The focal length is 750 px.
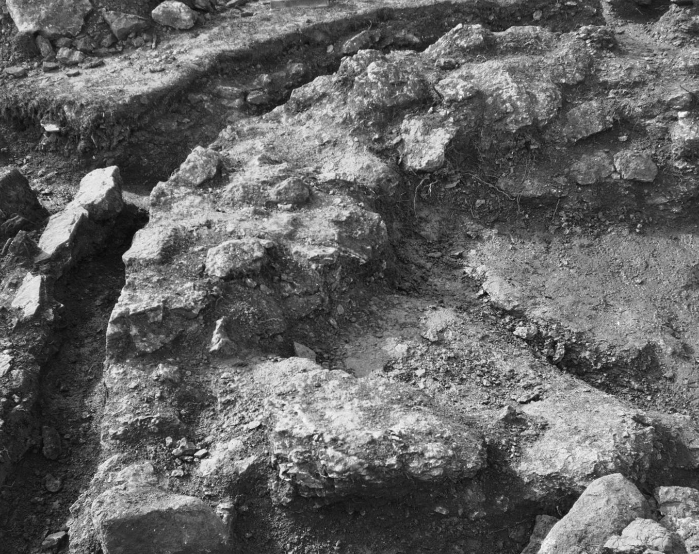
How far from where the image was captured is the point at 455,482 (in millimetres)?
4068

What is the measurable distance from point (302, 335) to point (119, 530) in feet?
5.62

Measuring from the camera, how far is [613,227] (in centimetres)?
601

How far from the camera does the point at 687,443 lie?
4561 mm

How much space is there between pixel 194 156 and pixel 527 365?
296 centimetres

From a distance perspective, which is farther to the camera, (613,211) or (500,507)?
(613,211)

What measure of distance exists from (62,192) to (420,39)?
3.93 m

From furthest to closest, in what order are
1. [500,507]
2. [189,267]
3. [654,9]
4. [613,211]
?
[654,9] → [613,211] → [189,267] → [500,507]

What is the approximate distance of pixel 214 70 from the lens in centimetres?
733

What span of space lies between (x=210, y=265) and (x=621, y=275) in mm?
3096

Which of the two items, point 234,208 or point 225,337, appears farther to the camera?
point 234,208

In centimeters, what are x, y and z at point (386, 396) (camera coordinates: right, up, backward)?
(21, -68, -427)

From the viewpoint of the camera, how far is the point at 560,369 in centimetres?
523

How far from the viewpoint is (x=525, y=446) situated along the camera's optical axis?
4251 millimetres

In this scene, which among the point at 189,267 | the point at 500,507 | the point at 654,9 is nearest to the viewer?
the point at 500,507

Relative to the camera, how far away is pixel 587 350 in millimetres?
5323

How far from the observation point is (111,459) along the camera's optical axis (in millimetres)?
4257

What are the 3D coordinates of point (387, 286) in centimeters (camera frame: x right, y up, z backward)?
(27, -7, -544)

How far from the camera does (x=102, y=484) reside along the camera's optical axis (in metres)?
4.16

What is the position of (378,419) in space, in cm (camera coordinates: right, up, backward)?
(16, -78, -410)

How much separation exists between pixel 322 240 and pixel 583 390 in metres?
1.97

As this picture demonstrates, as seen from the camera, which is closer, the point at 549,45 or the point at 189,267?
the point at 189,267

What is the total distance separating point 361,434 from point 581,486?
1208mm
